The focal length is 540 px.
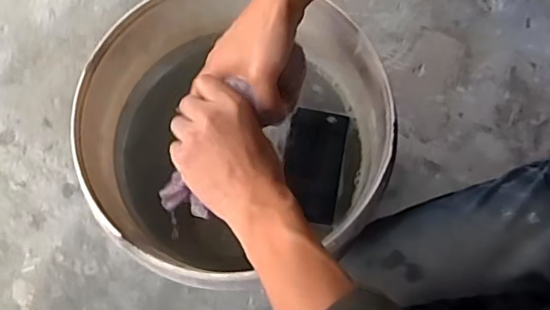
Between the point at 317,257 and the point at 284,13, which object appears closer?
the point at 317,257

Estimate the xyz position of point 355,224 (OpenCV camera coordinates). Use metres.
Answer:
(0.073, 0.064, 0.492)

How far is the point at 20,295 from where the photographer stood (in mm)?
814

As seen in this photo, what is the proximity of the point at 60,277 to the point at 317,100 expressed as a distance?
1.592ft

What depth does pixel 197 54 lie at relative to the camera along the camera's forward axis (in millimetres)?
649

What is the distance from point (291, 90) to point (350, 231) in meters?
0.139

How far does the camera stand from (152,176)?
635 millimetres

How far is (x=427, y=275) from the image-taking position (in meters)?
0.454

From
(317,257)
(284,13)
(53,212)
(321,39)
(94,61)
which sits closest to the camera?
(317,257)

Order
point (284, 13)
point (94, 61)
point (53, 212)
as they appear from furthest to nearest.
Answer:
point (53, 212)
point (94, 61)
point (284, 13)

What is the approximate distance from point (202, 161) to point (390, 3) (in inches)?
25.27

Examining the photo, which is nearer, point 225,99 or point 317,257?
point 317,257

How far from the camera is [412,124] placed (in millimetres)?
886

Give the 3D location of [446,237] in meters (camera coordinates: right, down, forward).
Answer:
(0.151, 0.072, 0.474)

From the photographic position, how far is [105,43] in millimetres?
533

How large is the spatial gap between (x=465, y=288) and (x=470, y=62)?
0.568 m

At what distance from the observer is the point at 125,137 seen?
0.635m

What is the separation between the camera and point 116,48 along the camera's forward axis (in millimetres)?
549

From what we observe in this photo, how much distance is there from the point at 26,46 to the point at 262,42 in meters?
0.643

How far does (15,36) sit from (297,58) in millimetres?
666

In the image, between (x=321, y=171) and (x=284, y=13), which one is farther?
(x=321, y=171)

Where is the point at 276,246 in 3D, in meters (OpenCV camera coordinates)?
(0.001, 0.066, 0.388)

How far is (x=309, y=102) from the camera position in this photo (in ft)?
2.148
